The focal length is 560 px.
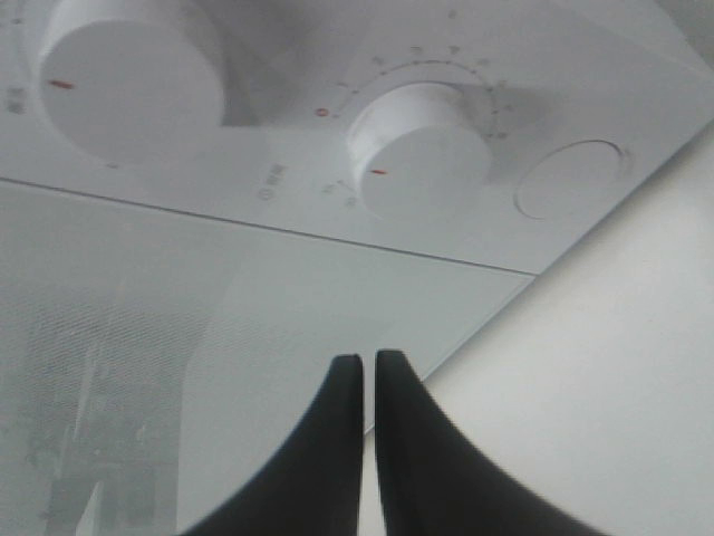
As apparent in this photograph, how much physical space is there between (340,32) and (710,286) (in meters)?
0.148

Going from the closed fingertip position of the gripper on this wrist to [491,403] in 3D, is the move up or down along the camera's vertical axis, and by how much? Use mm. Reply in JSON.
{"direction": "down", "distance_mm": 35}

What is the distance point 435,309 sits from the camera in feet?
0.768

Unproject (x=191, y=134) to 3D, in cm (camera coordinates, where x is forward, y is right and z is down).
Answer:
(12.5, -3.7, -2.5)

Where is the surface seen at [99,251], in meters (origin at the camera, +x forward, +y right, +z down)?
(0.171, -0.078, 0.001)

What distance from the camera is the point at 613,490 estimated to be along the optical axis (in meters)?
0.205

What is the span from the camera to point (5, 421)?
0.237 meters

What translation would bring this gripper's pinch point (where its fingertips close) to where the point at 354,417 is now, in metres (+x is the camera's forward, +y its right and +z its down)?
(-0.028, -0.005, -0.012)

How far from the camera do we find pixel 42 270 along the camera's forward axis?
0.173 metres

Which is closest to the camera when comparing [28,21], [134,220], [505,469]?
[28,21]

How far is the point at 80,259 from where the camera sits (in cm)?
17.2

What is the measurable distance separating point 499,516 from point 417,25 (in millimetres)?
108

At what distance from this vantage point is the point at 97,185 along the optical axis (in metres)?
0.152

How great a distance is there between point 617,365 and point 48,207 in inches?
7.87

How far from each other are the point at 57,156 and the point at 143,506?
0.280 meters

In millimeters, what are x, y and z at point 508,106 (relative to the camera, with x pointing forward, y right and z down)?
(156, 42, -39)

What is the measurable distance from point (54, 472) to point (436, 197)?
25.5 cm

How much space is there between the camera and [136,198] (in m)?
0.157

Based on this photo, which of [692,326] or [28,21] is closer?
[28,21]

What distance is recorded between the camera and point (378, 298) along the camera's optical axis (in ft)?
0.720

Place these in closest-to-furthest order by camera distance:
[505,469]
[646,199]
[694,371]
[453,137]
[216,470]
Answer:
[453,137] → [694,371] → [646,199] → [505,469] → [216,470]

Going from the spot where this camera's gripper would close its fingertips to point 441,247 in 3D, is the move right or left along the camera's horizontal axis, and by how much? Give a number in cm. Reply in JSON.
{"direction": "right", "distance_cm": 2.5}

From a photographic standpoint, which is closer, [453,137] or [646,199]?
[453,137]

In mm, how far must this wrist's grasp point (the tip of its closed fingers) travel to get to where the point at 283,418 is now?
184

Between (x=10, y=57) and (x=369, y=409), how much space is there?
0.349ft

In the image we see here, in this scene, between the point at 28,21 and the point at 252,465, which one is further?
the point at 252,465

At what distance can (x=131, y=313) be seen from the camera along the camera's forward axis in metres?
0.198
